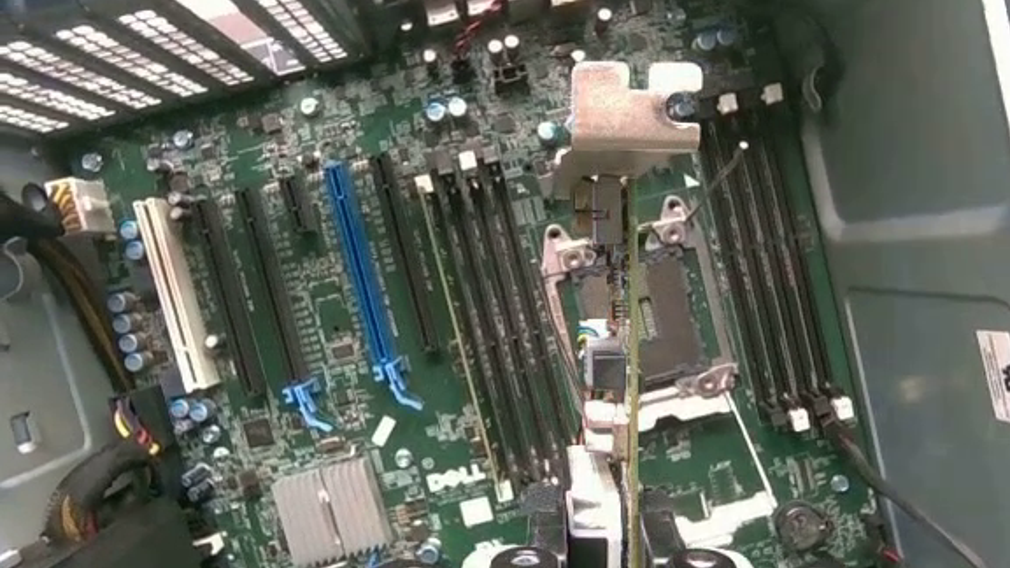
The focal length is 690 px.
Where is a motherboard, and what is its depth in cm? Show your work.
Pixel: (360, 295)
Edges: (128, 364), (818, 241)
Size in pixels = sqrt((818 - 128)^2 + (364 - 241)^2) = 701 px
Real size ≈ 31.7 cm
Distance from the camera = focal length * real size / size in pixels = 690 * 31.7 / 701 = 31.2 cm
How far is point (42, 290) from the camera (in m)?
0.281
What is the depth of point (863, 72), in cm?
25.8
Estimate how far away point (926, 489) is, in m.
0.282
